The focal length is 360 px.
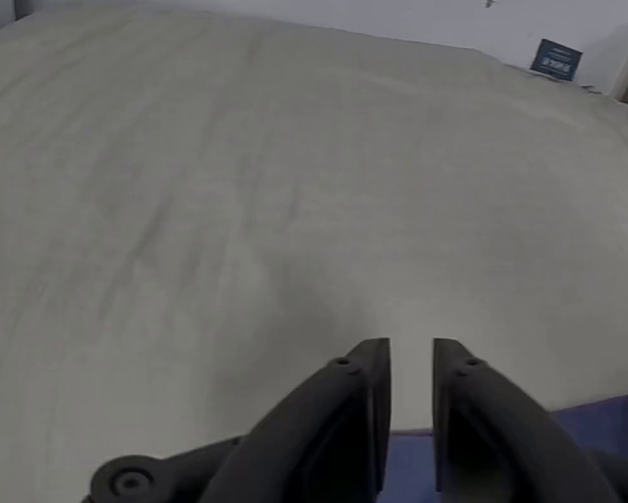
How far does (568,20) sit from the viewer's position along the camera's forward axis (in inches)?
30.07

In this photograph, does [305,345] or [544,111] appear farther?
[544,111]

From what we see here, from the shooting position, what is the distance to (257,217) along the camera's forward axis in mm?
356

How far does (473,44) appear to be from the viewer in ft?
2.924

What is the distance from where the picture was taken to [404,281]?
1.067 ft

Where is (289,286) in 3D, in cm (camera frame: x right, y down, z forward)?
(-2.1, 3.0, 31.2)

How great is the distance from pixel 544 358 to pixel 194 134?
45.6 cm

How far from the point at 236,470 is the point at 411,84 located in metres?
0.683

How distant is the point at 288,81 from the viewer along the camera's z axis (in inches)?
21.97

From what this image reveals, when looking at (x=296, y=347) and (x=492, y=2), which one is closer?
(x=296, y=347)

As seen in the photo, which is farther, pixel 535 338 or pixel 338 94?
pixel 338 94

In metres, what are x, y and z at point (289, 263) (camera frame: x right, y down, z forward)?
(-0.022, 0.011, 0.326)

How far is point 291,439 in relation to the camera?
0.070m

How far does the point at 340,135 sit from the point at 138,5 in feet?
3.100

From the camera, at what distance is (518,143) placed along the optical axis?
0.511m

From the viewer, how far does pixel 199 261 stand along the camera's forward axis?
31.7cm

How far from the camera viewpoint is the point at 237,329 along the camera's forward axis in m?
0.282

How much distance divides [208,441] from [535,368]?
26.6cm

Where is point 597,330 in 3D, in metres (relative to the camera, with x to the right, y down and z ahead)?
(0.282, 0.097, 0.293)

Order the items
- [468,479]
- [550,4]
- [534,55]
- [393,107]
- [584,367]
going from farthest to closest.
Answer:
[534,55] → [550,4] → [393,107] → [584,367] → [468,479]

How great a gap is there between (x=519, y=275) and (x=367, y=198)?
186mm

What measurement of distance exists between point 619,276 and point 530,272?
143mm

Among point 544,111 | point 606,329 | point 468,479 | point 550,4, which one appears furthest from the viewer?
point 550,4
